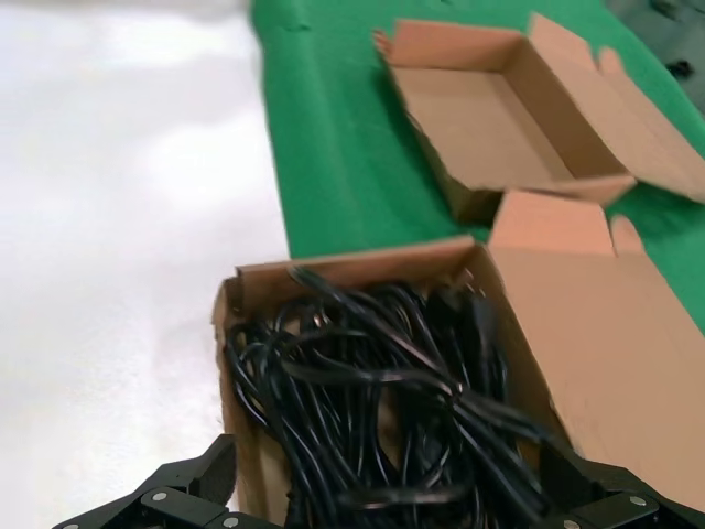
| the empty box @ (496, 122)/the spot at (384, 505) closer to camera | the spot at (384, 505) |
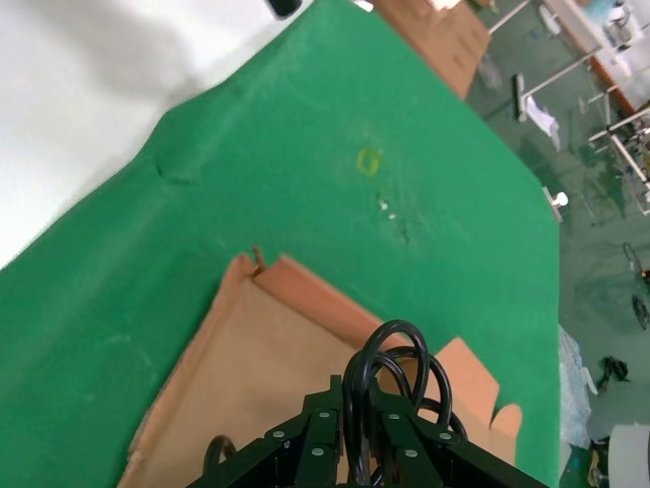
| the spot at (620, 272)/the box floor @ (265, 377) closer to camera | the box floor @ (265, 377) |
